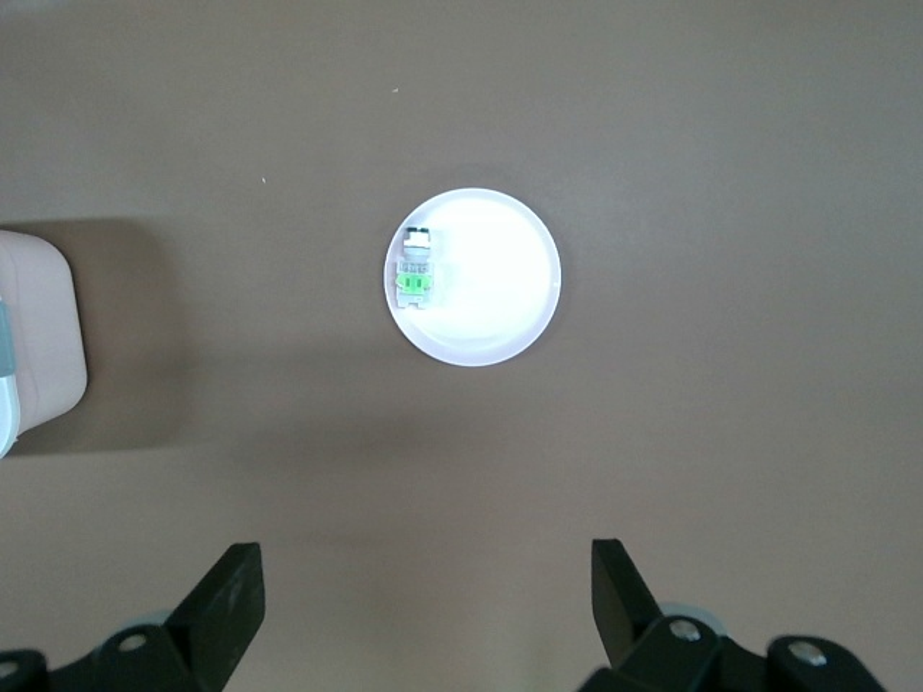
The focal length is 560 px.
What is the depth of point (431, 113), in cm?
57.5
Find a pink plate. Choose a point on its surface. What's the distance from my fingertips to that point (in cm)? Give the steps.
Where the fingertips would meet: pixel (428, 551), depth: about 16.4 cm
Pink plate: pixel (496, 274), depth: about 59.1 cm
Forward = object depth - fingertip depth = 59.1 - 16.4 = 42.7 cm
Right of the fingertips: about 4.5 cm
Down from the fingertips: about -13.8 cm
Total distance = sqrt(forward^2 + right^2 + down^2) = sqrt(42.7^2 + 4.5^2 + (-13.8)^2) = 45.1 cm
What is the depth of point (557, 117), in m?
0.57
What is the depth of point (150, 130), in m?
0.58
